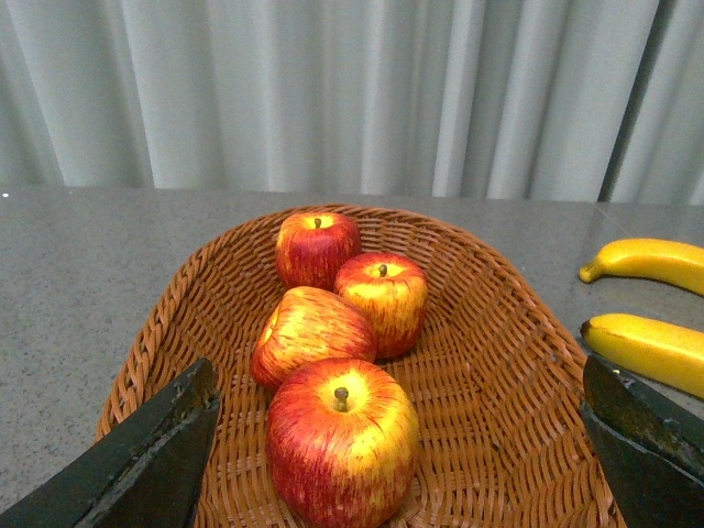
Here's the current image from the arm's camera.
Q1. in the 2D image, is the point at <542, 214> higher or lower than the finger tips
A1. The point at <542, 214> is higher in the 2D image.

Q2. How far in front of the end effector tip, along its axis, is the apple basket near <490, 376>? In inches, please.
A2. It's 5.3 inches.

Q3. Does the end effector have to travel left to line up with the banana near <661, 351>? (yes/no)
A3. no

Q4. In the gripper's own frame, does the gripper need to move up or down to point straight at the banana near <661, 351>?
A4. In gripper coordinates, pointing straight at the banana near <661, 351> requires the gripper to move down.

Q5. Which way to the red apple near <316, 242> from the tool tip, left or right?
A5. Should be left.

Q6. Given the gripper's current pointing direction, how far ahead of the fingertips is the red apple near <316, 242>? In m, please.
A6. 0.214 meters more.

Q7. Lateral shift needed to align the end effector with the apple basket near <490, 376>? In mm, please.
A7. 81 millimeters to the right, approximately.

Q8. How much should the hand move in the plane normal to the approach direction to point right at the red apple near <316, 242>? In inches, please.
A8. Shift 1.4 inches to the left and 3.0 inches down.

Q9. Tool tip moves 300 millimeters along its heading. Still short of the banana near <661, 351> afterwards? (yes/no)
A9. no

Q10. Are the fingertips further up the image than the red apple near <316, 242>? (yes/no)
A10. No.

